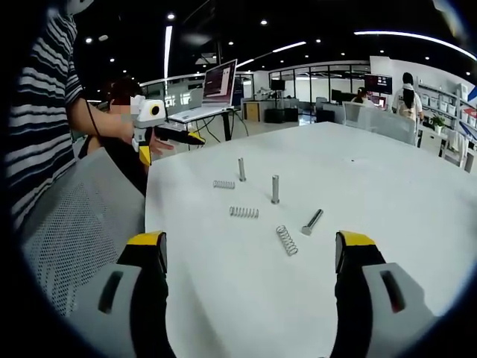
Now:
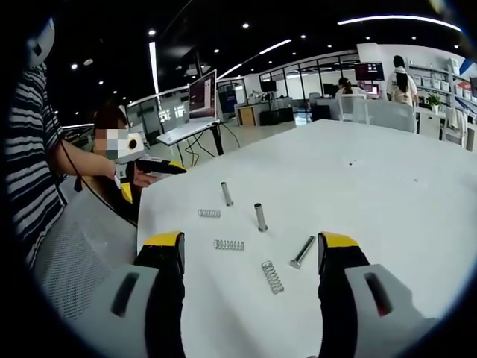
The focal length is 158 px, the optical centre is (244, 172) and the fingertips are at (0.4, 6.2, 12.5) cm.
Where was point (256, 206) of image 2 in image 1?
[274, 178]
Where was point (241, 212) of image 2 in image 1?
[254, 187]
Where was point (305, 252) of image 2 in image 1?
[315, 221]
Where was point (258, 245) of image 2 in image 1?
[271, 214]
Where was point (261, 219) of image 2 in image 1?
[276, 191]
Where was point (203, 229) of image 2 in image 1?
[217, 198]
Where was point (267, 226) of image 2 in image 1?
[278, 199]
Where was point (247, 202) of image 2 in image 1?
[259, 179]
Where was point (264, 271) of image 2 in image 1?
[279, 235]
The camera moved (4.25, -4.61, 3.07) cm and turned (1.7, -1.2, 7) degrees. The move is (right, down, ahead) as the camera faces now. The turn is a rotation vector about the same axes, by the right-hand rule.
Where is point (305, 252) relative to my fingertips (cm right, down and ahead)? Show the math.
Same point in image 1: (315, 221)
Lens distortion: too large to triangulate
Estimated depth: about 21.0 cm
Right of the camera: about 9.4 cm
Down from the camera: about 12.4 cm
From the fingertips = (right, down, depth) - fingertips = (9.4, 12.4, 21.0) - (0.4, 6.2, 12.5) = (9.0, 6.2, 8.5) cm
Would closing now pinch that exact spot? no
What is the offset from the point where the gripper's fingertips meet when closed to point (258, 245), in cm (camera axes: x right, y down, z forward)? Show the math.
Same point in image 1: (271, 214)
Lens distortion: too large to triangulate
Estimated depth: about 25.0 cm
Right of the camera: about 2.3 cm
Down from the camera: about 12.4 cm
From the fingertips = (right, down, depth) - fingertips = (2.3, 12.4, 25.0) - (0.4, 6.2, 12.5) = (1.9, 6.2, 12.5) cm
Would closing now pinch that exact spot? no
